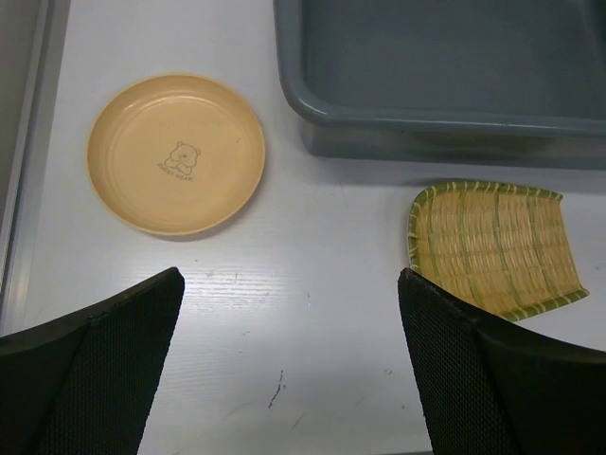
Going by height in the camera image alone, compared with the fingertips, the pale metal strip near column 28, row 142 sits higher.
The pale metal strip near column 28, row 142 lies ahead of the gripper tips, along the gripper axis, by 26.5 centimeters.
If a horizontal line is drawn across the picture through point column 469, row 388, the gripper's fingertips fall above it.
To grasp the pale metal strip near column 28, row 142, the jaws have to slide left.
